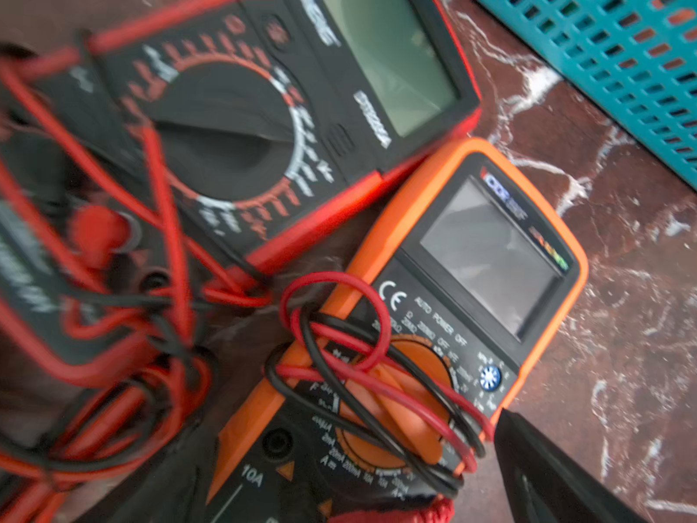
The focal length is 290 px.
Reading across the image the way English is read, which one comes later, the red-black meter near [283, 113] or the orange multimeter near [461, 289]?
The orange multimeter
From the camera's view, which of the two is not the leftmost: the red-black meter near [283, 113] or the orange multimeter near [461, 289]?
The orange multimeter
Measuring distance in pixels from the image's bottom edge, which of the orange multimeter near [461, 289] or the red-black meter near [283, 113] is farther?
The red-black meter
